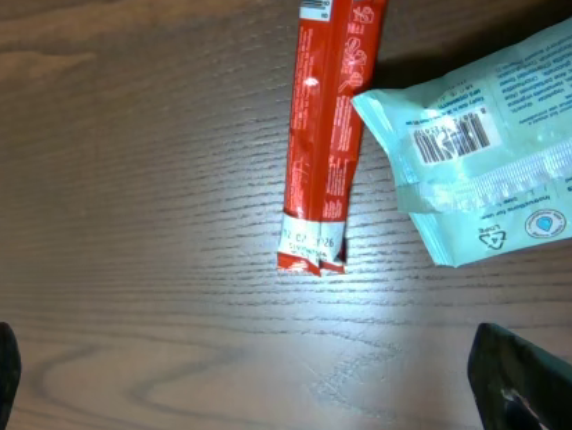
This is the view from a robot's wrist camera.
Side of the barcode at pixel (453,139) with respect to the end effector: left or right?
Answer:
right
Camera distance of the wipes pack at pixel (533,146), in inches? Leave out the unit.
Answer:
5.9
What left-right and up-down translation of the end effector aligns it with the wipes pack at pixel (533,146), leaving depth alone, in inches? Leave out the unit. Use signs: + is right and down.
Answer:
3.9, -1.0
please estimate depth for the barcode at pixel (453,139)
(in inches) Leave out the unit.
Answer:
6.2
